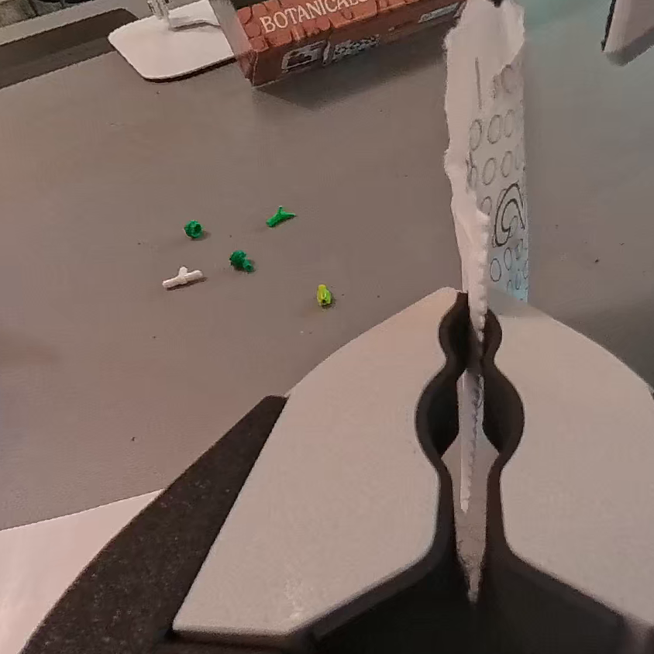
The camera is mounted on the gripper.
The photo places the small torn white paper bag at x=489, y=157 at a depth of 129 millimetres.
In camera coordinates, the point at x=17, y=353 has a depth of 281 millimetres.
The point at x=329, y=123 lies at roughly 367 millimetres from the camera.
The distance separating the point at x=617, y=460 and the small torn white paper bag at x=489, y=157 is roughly 75 millimetres.
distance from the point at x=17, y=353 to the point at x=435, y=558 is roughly 247 millimetres
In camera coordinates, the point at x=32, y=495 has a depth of 220 millimetres.
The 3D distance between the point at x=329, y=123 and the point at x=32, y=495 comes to 242 millimetres.
